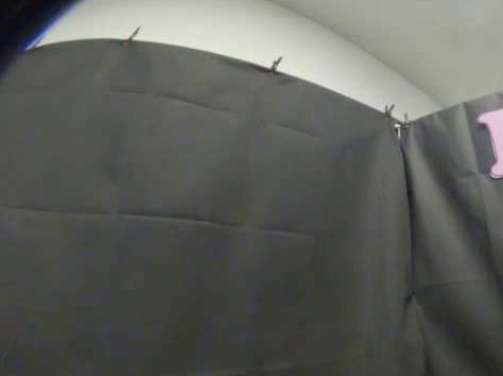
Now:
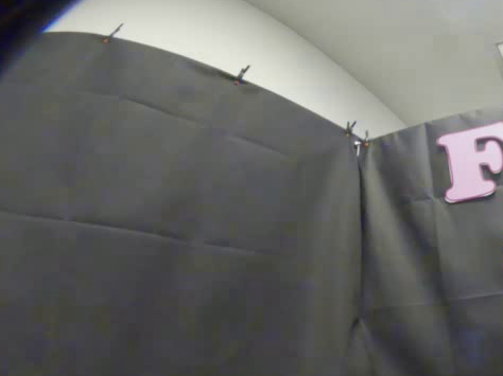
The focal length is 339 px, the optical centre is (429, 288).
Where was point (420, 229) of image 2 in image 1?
[468, 205]
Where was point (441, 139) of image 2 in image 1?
[481, 117]
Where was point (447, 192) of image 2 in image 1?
[492, 168]
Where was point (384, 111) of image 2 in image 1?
[420, 95]
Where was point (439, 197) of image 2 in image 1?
[484, 173]
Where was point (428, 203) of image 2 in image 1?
[473, 180]
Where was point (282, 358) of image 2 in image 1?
[337, 337]
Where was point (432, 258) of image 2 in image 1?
[481, 235]
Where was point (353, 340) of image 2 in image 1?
[406, 318]
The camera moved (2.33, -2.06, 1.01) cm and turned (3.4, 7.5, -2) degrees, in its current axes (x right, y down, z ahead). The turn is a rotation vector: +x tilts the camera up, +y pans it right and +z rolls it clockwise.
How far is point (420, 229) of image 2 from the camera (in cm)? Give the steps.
In image 1: (468, 205)
Lens distortion: too large to triangulate
Estimated depth: about 117.8 cm
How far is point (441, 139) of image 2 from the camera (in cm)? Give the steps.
In image 1: (481, 117)
Lens distortion: too large to triangulate
Estimated depth: about 118.7 cm
